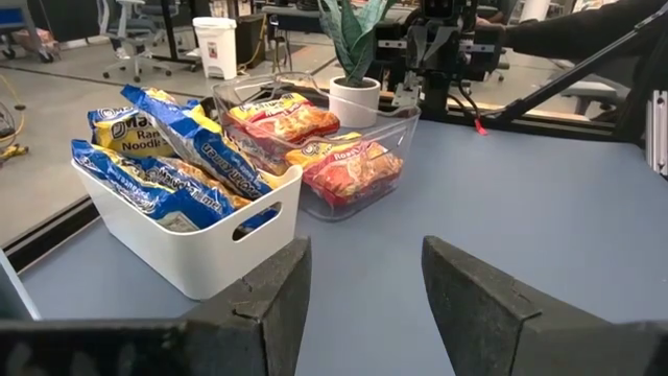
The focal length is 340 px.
- What distance is the white bin at 214,245 from the camera at?
1. 25 cm 2. 84 cm 3. 46 cm 4. 14 cm
- 1. 25 cm
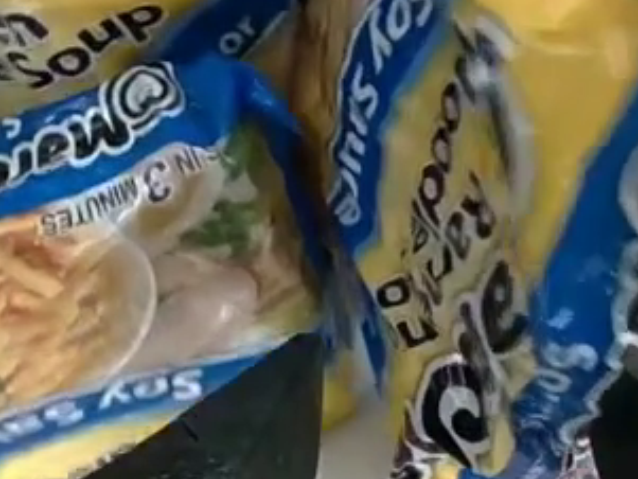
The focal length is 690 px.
- What distance is the blue-and-yellow noodle packet at 524,236 from the camera at?
1. 3 cm 2. 32 cm 3. 15 cm 4. 7 cm
- 4. 7 cm
